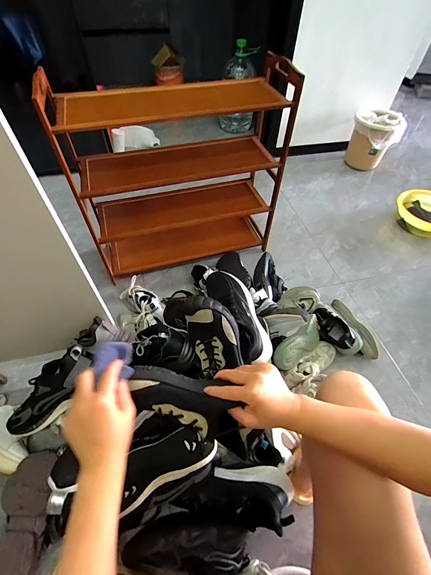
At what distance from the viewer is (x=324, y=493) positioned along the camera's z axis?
423 mm

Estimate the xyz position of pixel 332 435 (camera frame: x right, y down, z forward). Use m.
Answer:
(0.154, 0.194, 0.364)

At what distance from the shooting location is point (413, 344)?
96.0 cm

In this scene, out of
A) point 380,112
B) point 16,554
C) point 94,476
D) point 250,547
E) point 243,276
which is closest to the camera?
point 94,476

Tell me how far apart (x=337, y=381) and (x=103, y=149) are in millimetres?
1675

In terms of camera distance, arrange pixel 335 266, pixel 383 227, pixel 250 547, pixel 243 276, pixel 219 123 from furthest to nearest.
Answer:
1. pixel 219 123
2. pixel 383 227
3. pixel 335 266
4. pixel 243 276
5. pixel 250 547

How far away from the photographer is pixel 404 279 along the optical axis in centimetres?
114.3

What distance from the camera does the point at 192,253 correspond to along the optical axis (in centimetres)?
114.5

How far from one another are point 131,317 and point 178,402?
0.569m

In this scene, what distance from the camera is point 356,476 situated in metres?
0.384

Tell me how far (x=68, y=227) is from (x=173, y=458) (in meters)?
1.079

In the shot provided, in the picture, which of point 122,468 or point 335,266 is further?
point 335,266

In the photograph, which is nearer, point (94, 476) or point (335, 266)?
point (94, 476)

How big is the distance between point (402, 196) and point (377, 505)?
1316 millimetres

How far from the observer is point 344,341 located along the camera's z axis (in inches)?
33.31

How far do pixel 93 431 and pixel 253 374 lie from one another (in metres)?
0.213

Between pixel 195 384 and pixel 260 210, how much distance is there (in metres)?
0.769

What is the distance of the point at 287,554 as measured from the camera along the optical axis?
0.646 meters

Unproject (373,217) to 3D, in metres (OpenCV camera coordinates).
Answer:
(0.749, -0.332, 1.319)

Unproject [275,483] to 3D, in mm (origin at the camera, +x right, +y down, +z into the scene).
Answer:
(132, 434, 614)

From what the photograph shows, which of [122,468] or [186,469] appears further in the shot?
[186,469]

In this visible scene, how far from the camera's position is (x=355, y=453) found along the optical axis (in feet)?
1.178

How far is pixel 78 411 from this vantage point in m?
0.331
